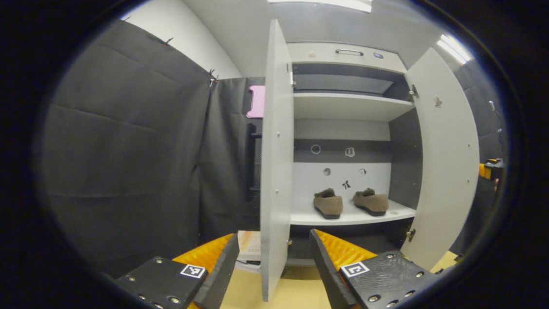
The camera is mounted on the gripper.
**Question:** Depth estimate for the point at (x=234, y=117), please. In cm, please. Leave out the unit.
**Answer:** 112.6

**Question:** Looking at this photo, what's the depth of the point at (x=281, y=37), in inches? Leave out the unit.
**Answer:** 12.6

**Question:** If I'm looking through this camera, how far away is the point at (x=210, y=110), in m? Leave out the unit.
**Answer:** 1.142

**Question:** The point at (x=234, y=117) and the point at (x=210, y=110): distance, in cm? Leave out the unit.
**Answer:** 23.5

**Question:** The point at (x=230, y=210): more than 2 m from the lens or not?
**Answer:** No

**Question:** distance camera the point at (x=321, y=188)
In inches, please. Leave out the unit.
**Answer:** 26.2

